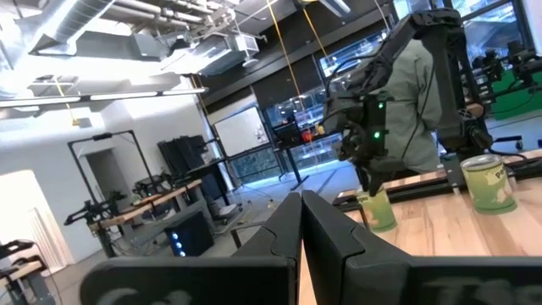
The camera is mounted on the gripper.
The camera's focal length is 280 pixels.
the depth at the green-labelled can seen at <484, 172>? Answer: about 0.510 metres
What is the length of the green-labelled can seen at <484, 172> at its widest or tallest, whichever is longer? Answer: about 0.115 metres
